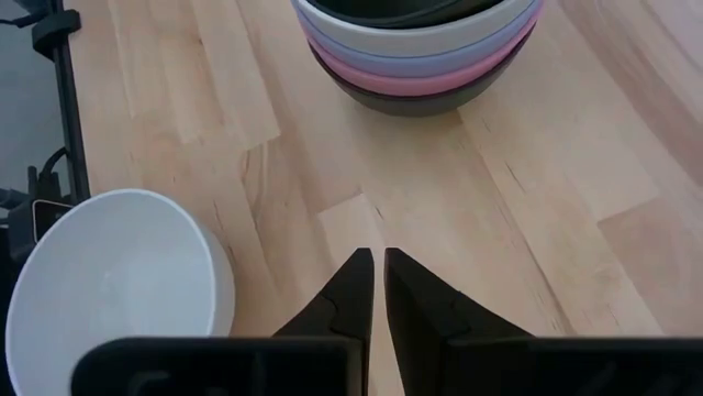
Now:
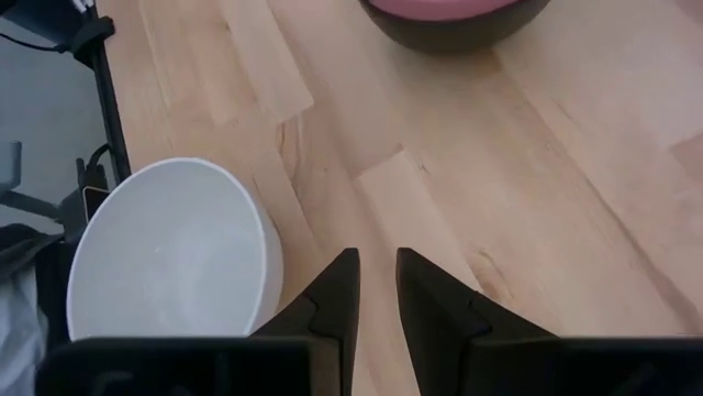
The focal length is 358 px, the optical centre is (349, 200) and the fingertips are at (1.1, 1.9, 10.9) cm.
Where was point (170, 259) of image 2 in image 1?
[120, 281]
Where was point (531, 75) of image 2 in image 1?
[487, 135]
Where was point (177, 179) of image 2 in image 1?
[133, 207]
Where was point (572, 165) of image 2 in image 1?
[516, 228]
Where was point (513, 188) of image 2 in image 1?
[460, 242]
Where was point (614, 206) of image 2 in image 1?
[546, 270]
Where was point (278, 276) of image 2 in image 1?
[229, 305]
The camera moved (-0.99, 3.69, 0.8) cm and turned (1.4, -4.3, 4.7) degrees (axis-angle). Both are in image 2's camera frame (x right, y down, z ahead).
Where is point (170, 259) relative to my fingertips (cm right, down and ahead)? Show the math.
Match in image 1: (120, 281)
Lens distortion: small
Without the rotation = (120, 281) rotated by (-1.4, 4.3, -4.7) degrees = (162, 303)
Disparity in y = 303 - 259 = 44 px
Pixels from centre = 303 - 200 = 103 px
Depth = (focal length * move down - pixels from centre * move ahead) / disparity = (358 * 3.69 - 103 * 0.8) / 44 = (1321.02 - 82.4) / 44 = 1238.62 / 44 = 28.2 cm
Right of the camera = (x - centre x) * depth / focal length = (170 - 349) * 28.2 / 358 = -14.1 cm
Down from the camera = (y - centre y) * depth / focal length = (259 - 200) * 28.2 / 358 = 4.6 cm
From the fingertips = (right, down, depth) - fingertips = (-14.1, 4.6, 28.2) - (1.1, 1.9, 10.9) = (-15.2, 2.7, 17.3) cm
Between the fingers? no
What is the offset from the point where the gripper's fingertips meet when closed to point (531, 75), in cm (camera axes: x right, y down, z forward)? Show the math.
Match in image 1: (487, 135)
Lens distortion: small
Without the rotation = (487, 135) rotated by (-1.4, 4.3, -4.7) degrees = (512, 130)
Disparity in y = 130 - 75 = 55 px
Pixels from centre = 130 - 200 = -70 px
Depth = (focal length * move down - pixels from centre * move ahead) / disparity = (358 * 3.69 - (-70) * 0.8) / 55 = (1321.02 - (-56)) / 55 = 1377.02 / 55 = 25.0 cm
Right of the camera = (x - centre x) * depth / focal length = (531 - 349) * 25.0 / 358 = 12.7 cm
Down from the camera = (y - centre y) * depth / focal length = (75 - 200) * 25.0 / 358 = -8.7 cm
From the fingertips = (right, down, depth) - fingertips = (12.7, -8.7, 25.0) - (1.1, 1.9, 10.9) = (11.6, -10.6, 14.1) cm
Between the fingers? no
